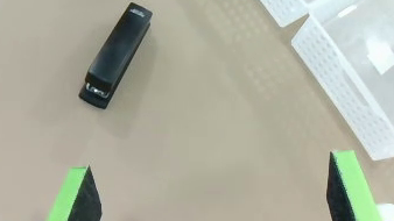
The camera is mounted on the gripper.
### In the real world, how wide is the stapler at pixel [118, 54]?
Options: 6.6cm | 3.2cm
3.2cm

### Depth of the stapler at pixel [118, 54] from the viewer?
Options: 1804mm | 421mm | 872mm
421mm

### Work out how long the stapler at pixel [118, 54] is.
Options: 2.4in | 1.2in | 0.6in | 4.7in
4.7in

